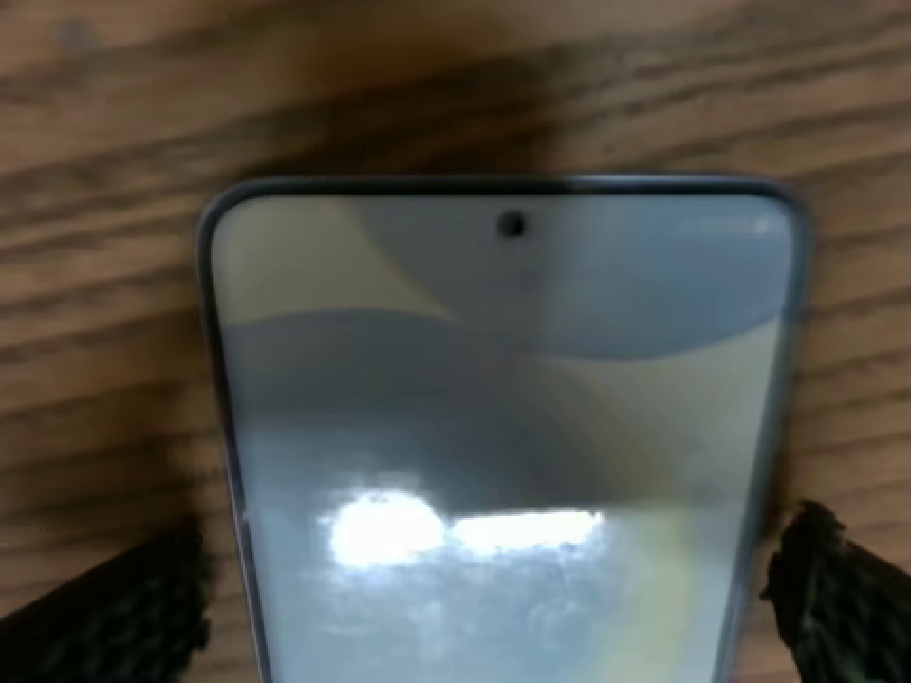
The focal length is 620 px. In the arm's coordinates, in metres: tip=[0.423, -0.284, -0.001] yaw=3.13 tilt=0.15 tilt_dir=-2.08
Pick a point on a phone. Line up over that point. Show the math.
Phone: pixel (501, 340)
Where the gripper would land: (465, 551)
Offset right in the image ~ 0.005 m
Offset up in the image ~ 0.035 m
Image right, in the arm's axes = (cos(yaw), sin(yaw)) = (cos(3.13), sin(3.13)) = (-1.000, 0.012)
Image up, in the arm's axes = (-sin(yaw), cos(yaw)) = (-0.012, -1.000)
Move = offset right * image right + offset up * image up = 0.005 * (-1.000, 0.012) + 0.035 * (-0.012, -1.000) = (-0.005, -0.035) m
Target = tip + move = (0.423, -0.284) + (-0.005, -0.035) = (0.418, -0.319) m
Length of the move = sqrt((-0.005)**2 + (-0.035)**2) = 0.035 m
Lined up before the move (within 0.02 m)? 0.035 >= 0.02, so no
